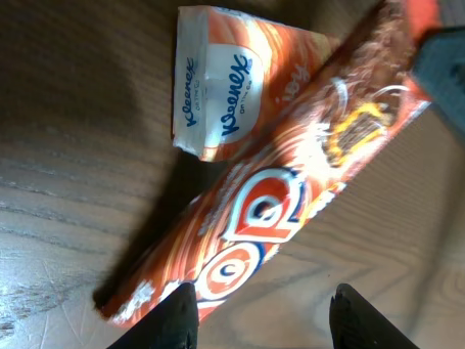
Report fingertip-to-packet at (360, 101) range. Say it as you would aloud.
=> Three inches.
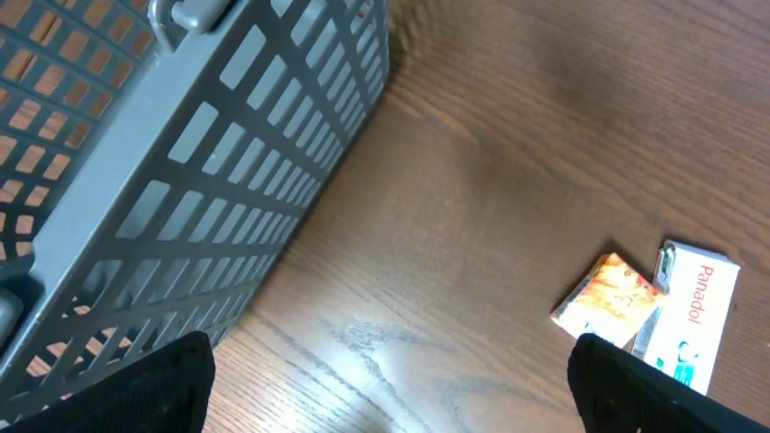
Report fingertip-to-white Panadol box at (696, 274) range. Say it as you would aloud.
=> Thirteen inches.
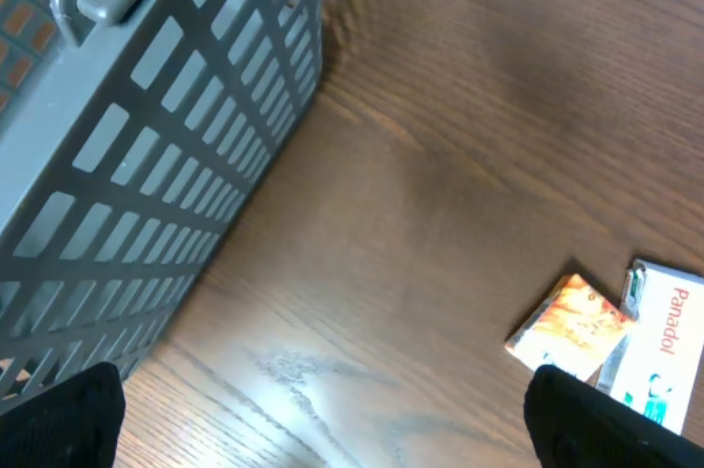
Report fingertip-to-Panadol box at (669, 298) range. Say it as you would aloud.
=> Fourteen inches.
